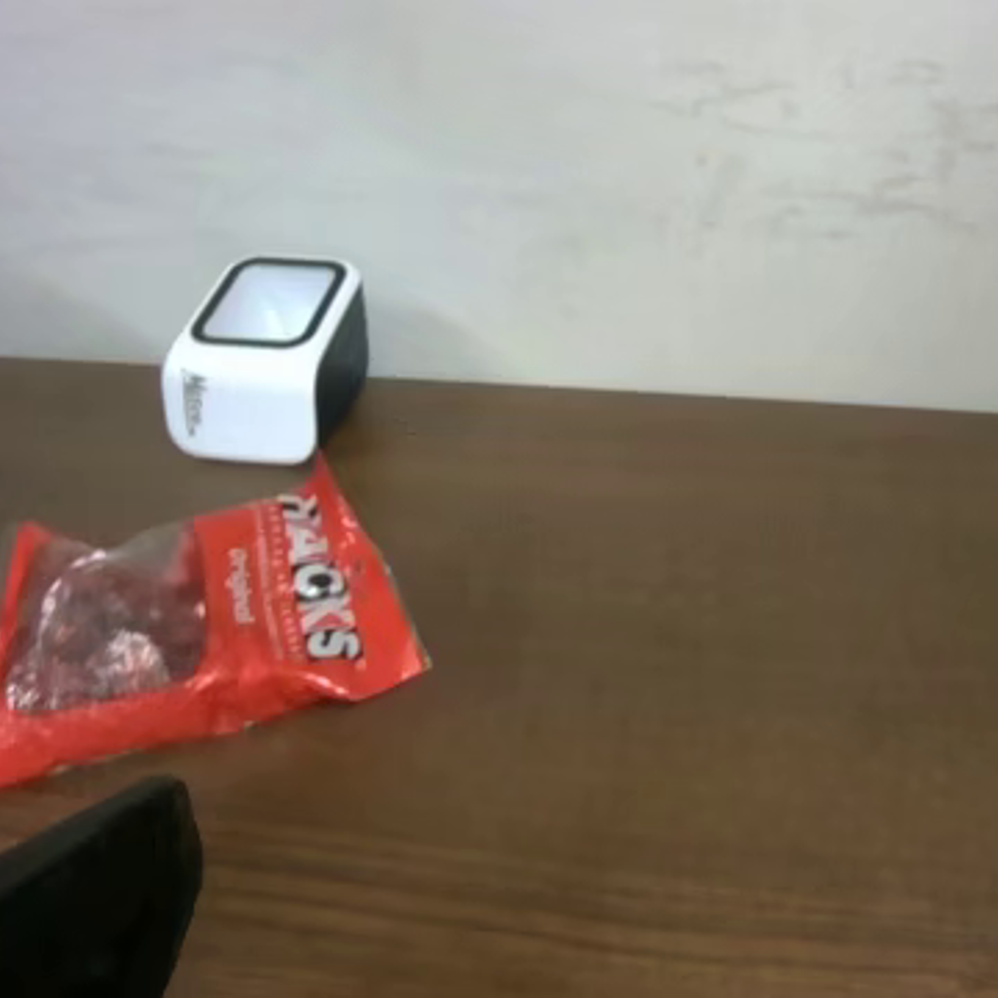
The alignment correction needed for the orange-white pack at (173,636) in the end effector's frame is 6.7 inches to the left and 4.5 inches down.
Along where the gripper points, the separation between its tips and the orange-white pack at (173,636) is 8.2 inches.
